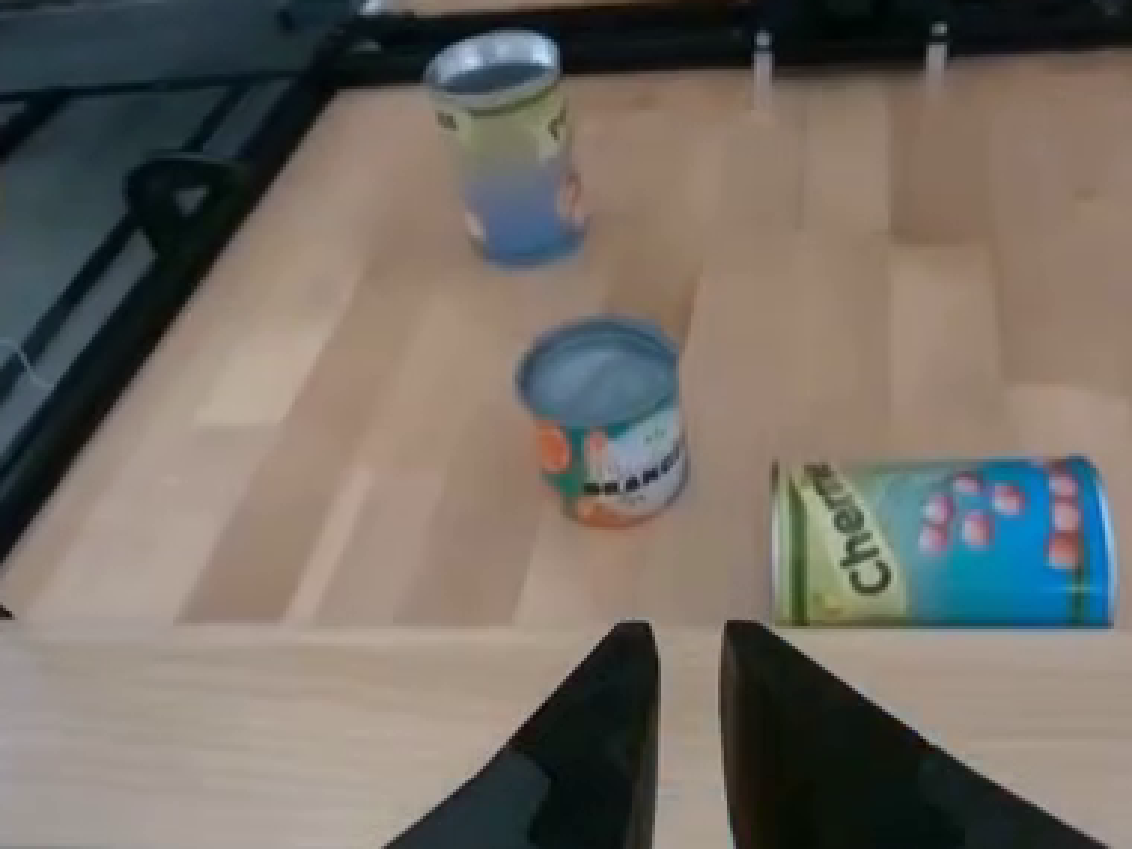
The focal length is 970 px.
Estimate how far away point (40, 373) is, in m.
1.976
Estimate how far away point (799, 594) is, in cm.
29.4
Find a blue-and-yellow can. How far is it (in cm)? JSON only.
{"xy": [495, 75], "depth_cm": 47.0}
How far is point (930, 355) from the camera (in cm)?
43.1
